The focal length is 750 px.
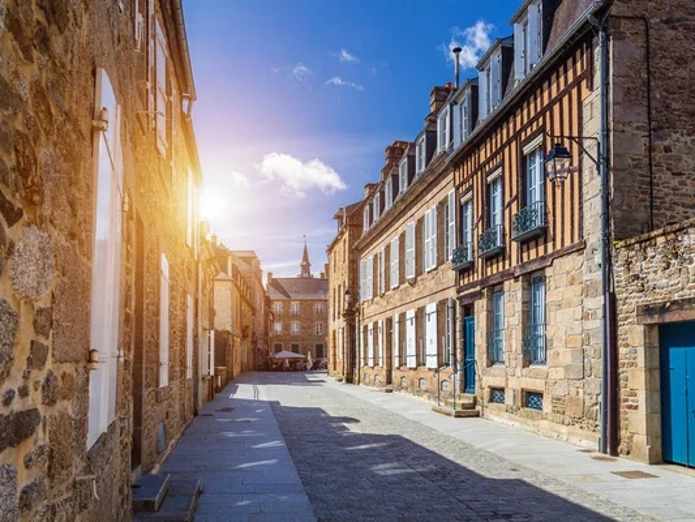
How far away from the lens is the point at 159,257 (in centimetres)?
854

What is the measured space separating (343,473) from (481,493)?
199cm

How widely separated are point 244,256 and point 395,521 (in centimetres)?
6065

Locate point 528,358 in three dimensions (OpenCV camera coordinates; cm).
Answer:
(328, 176, 1356)

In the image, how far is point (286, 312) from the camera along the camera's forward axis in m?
77.0

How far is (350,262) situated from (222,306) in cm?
782

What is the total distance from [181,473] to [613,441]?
574 cm

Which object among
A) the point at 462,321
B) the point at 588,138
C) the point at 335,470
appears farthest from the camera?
the point at 462,321

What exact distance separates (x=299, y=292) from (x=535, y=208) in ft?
218

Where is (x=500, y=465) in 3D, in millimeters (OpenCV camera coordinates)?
(1955, 2615, 9603)

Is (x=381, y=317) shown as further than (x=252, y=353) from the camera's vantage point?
No

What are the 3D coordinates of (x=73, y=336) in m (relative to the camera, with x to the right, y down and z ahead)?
(-1.13, 0.31, 3.14)

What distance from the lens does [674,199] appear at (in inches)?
417

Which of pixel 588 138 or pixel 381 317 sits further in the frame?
pixel 381 317

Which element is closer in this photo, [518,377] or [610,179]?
[610,179]

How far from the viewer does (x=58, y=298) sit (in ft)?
9.35

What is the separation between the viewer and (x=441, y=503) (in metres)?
7.27

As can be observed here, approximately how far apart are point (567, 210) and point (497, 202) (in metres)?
3.43

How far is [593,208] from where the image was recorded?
1084 cm

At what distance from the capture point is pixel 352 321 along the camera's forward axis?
111 ft

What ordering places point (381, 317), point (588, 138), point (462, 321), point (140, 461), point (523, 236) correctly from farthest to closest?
point (381, 317), point (462, 321), point (523, 236), point (588, 138), point (140, 461)

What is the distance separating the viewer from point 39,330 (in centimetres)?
257

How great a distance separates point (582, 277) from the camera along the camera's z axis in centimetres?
1124
